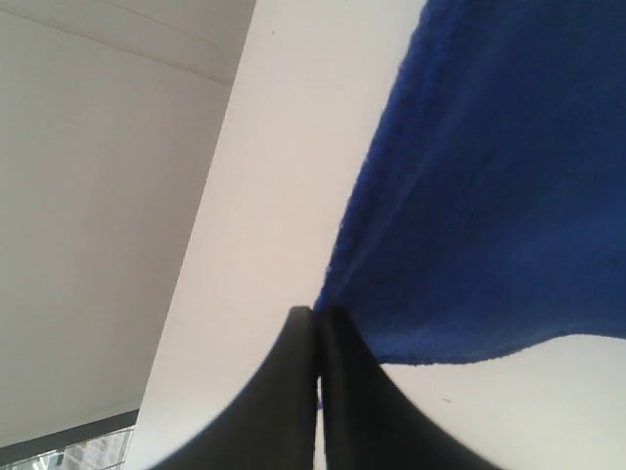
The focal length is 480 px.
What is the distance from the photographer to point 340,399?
78mm

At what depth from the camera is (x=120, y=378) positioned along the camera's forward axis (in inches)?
40.44

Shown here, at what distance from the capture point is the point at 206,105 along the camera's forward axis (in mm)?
931

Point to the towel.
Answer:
[489, 196]

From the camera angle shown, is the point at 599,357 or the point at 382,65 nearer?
the point at 599,357

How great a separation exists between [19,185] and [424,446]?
32.82 inches

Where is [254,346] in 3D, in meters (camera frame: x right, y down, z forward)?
(-0.058, 0.135, 0.492)

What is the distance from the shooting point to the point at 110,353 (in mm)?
976

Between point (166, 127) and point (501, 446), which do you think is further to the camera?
point (166, 127)

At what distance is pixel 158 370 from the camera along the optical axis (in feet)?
1.980

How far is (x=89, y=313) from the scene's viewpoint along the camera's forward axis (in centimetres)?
90.8

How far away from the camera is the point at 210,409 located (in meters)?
0.528

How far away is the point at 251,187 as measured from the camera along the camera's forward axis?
517 mm

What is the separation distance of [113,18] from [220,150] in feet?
1.234

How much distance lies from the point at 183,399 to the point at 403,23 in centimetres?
46.7

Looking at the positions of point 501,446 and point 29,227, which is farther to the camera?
point 29,227

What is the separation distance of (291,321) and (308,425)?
3.4 centimetres

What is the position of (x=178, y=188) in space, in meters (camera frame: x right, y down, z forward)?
(-0.261, -0.049, 0.948)
